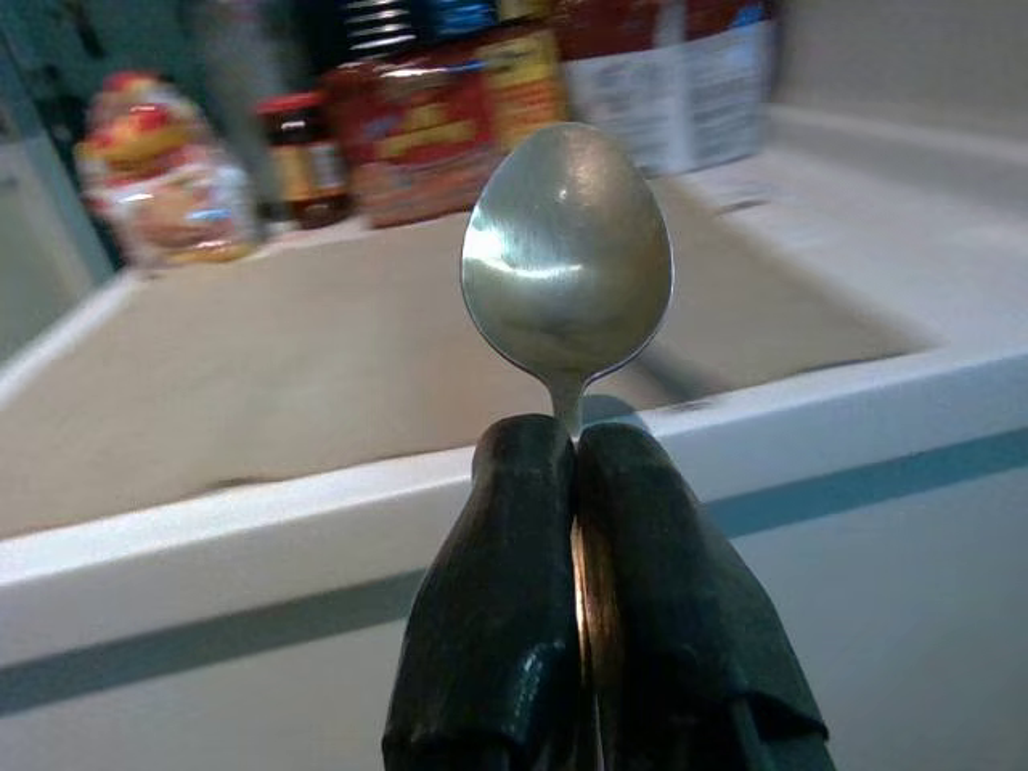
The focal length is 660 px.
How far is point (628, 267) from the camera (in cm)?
13.0
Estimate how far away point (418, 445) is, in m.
0.233
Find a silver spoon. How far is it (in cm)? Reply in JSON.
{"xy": [566, 248], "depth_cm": 13.2}
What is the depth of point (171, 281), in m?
0.484
